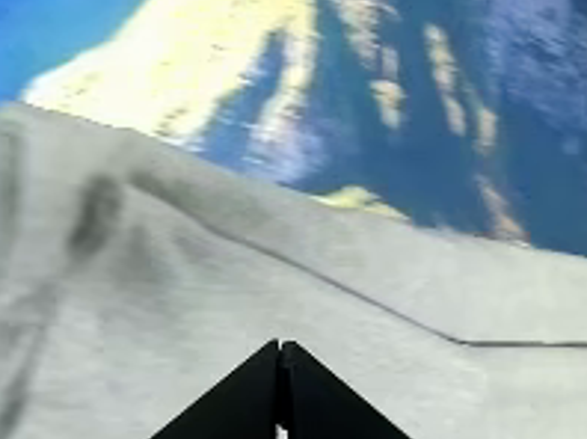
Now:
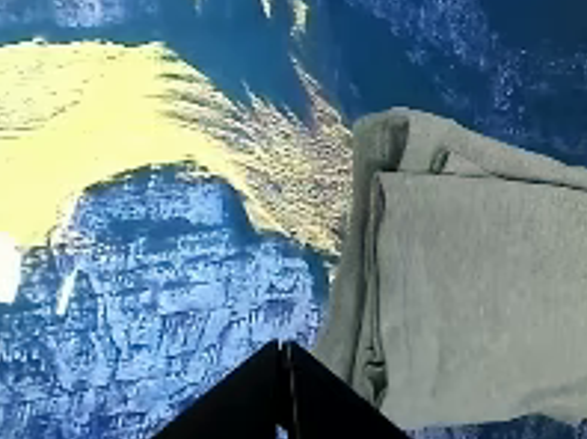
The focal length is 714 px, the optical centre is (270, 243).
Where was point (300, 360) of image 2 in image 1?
on the gripper
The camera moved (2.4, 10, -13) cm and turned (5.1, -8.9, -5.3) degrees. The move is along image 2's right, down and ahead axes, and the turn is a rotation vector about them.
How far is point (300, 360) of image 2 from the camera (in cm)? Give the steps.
Same point in image 1: it moves with the camera, so can't triangulate
Depth ≈ 15.6 cm
